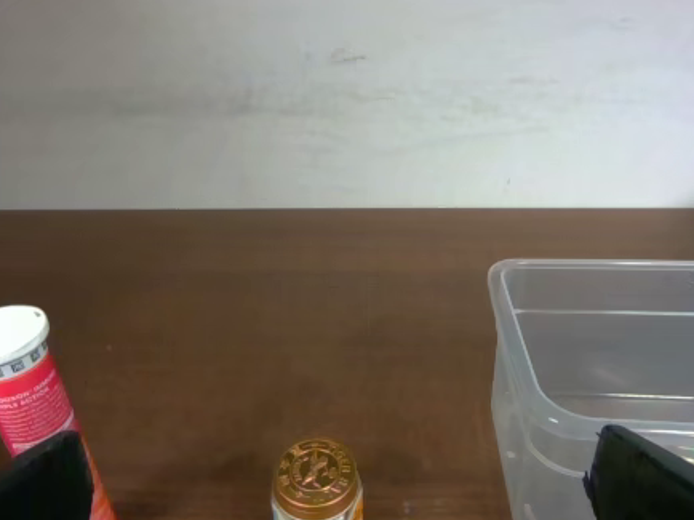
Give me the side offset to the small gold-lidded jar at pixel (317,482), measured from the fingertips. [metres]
Left by 0.013 metres
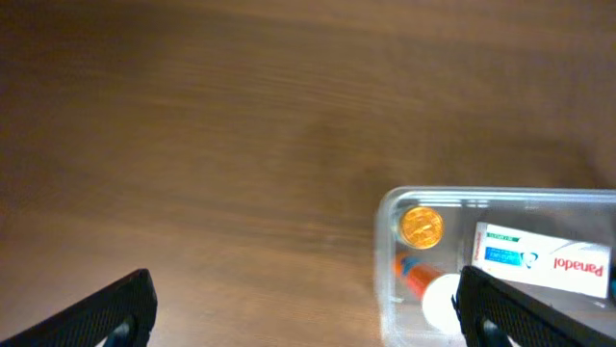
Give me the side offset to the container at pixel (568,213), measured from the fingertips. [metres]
Right by 0.293 metres
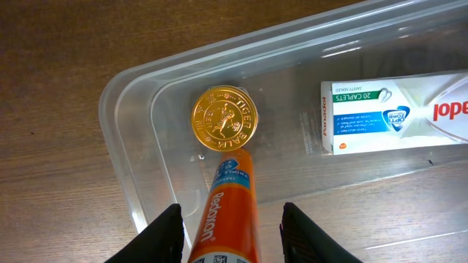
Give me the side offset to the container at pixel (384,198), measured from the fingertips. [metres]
Right by 0.131 metres
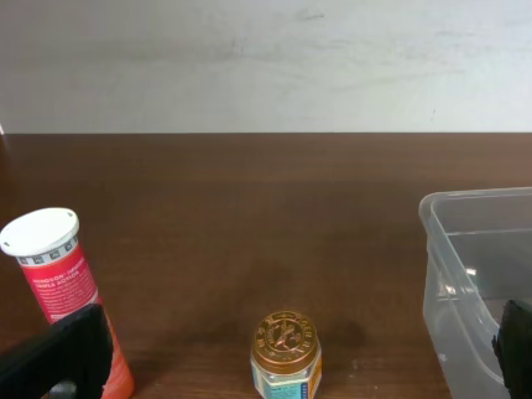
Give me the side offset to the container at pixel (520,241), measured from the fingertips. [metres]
Right by 0.166 metres
